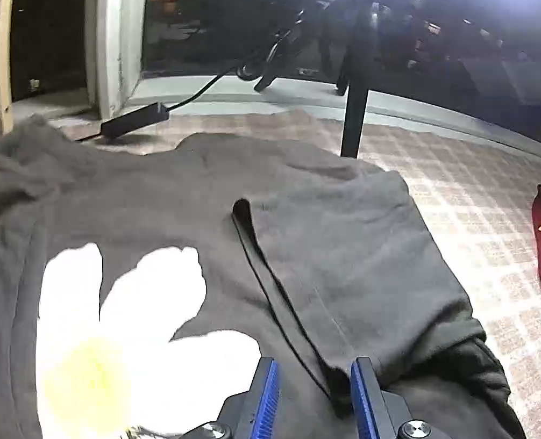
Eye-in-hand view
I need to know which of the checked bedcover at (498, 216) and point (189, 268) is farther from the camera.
The checked bedcover at (498, 216).
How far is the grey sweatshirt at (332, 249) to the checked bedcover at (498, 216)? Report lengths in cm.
22.3 centimeters.
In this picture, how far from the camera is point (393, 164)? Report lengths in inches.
12.0 inches.
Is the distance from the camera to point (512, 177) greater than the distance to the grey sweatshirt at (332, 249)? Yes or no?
Yes.
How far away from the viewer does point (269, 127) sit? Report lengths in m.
0.315 meters.
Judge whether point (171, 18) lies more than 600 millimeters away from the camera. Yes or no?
No.
